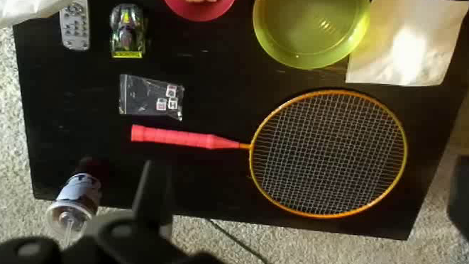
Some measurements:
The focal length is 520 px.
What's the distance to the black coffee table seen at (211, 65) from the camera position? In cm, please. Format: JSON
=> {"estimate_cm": 91}
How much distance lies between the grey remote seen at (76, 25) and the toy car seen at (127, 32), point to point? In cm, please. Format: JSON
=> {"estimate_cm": 9}
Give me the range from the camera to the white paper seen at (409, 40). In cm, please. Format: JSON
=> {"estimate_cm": 87}
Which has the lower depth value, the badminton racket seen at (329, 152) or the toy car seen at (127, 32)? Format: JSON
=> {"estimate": "toy car"}
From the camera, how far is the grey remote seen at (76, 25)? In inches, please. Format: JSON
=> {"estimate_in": 34}
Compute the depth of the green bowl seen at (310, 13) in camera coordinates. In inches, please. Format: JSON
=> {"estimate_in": 33}
